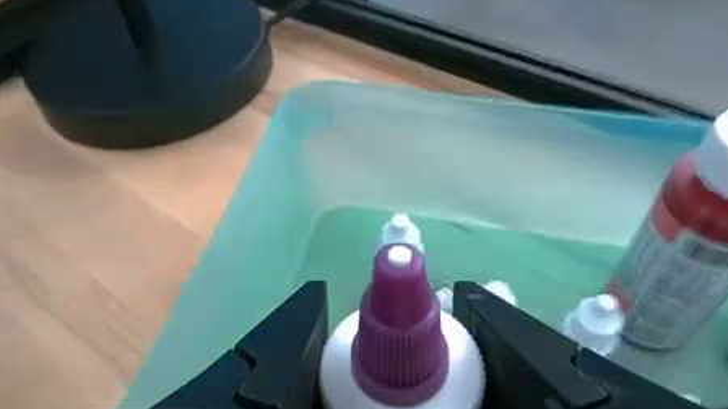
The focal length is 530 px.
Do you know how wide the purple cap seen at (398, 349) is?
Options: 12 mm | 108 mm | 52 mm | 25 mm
12 mm
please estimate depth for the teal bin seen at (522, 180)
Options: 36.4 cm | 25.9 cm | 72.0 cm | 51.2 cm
25.9 cm
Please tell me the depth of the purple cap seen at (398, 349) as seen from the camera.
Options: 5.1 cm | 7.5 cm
7.5 cm
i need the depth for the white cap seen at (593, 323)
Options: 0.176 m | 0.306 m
0.176 m
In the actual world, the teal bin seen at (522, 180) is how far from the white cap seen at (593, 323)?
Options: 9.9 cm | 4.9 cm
9.9 cm
